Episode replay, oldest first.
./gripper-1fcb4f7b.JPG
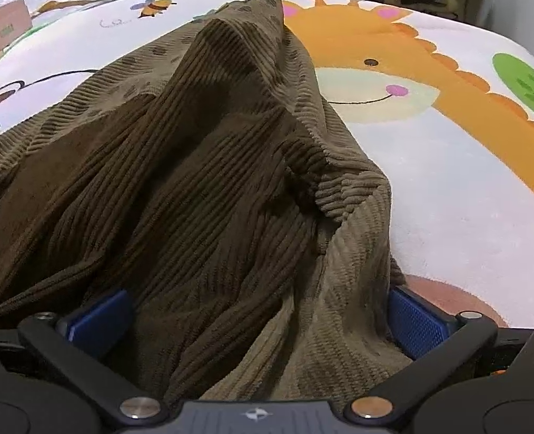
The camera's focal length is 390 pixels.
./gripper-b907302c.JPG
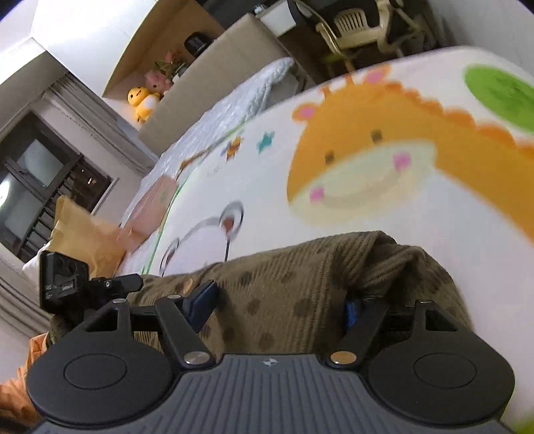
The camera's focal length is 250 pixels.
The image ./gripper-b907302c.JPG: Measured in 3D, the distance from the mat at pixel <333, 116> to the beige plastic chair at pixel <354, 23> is 97 cm.
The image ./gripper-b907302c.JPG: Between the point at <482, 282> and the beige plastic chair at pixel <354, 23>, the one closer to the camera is the point at <482, 282>.
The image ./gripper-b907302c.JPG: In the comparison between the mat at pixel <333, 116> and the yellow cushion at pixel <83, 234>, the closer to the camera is the mat.
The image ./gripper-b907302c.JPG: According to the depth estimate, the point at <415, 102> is 22 cm from the camera.
